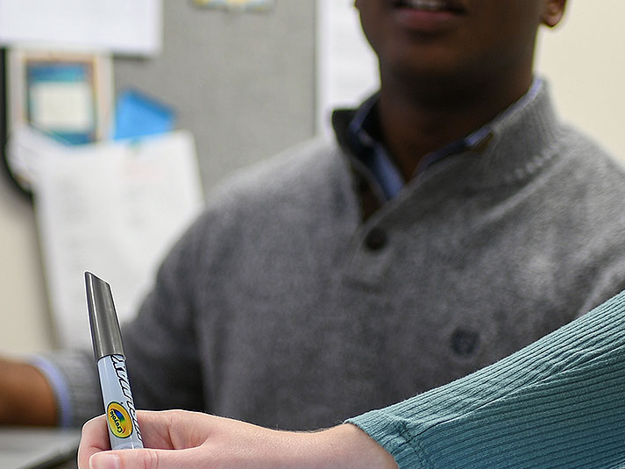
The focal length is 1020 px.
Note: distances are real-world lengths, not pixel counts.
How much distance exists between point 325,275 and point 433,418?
1.98 feet

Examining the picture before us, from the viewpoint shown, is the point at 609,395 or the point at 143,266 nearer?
the point at 609,395

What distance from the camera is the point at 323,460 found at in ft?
1.68

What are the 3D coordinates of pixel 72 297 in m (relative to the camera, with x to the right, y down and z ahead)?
(-0.33, 0.09, 1.38)

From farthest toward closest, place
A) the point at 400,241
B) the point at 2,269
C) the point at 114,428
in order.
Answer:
the point at 2,269 > the point at 400,241 > the point at 114,428

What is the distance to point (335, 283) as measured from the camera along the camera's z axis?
1.11 meters

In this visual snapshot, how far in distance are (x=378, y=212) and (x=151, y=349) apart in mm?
331

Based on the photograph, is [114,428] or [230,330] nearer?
[114,428]

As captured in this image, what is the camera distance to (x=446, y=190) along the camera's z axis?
1097 mm

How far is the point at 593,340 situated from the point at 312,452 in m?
0.16

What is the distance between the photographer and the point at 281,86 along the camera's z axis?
5.00 feet

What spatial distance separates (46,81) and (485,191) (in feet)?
2.11

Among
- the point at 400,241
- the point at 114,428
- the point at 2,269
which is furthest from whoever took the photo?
the point at 2,269

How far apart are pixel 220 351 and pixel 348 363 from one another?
0.58ft

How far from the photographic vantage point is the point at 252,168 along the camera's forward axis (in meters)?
1.46

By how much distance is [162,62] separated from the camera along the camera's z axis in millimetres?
1468

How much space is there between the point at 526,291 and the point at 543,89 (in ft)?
0.78

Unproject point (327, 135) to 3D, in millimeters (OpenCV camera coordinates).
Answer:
(17, -136, 1468)

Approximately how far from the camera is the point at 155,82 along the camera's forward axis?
1464 mm

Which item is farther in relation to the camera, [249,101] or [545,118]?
[249,101]

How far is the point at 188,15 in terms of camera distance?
1.48 meters

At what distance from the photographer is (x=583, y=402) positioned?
1.75 ft

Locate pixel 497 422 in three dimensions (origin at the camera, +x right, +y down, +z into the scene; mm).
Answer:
(90, 94, 523)
